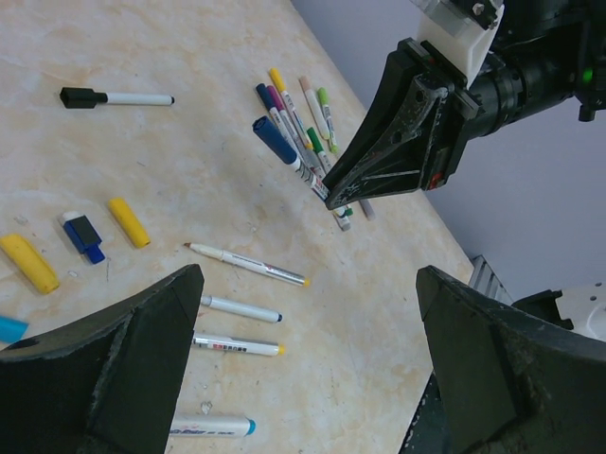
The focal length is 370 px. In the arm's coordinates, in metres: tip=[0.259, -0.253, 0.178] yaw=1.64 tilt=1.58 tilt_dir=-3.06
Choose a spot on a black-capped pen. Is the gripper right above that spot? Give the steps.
Black-capped pen: at (114, 97)
Spot straight below the gripper: (161, 381)
Offset right in the image ≈ -0.114 m
Offset up in the image ≈ 0.213 m
Image right, in the arm's axes = (cos(yaw), sin(yaw)) = (cos(1.64), sin(1.64)) = (-0.069, 0.998)
Image up, in the arm's axes = (-sin(yaw), cos(yaw)) = (-0.998, -0.069)
Move = offset right * image right + offset up * image up = -0.114 * (-0.069, 0.998) + 0.213 * (-0.998, -0.069) = (-0.205, -0.128) m
New position = tip + move = (0.259, -0.253) + (-0.205, -0.128) = (0.054, -0.381) m
Distance to move = sqrt((-0.205)^2 + (-0.128)^2) = 0.242 m
Lined up (within 0.02 m)? 0.242 >= 0.02, so no
